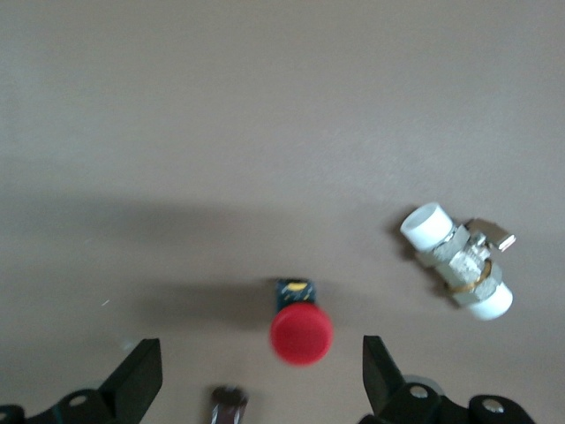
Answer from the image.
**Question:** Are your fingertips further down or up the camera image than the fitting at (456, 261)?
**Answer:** Down

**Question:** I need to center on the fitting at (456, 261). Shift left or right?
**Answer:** Right

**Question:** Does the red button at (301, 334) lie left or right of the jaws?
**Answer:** Right

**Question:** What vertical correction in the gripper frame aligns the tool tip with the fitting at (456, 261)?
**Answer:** Up 2.1 centimeters

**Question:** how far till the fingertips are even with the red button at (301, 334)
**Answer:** 3.7 centimeters

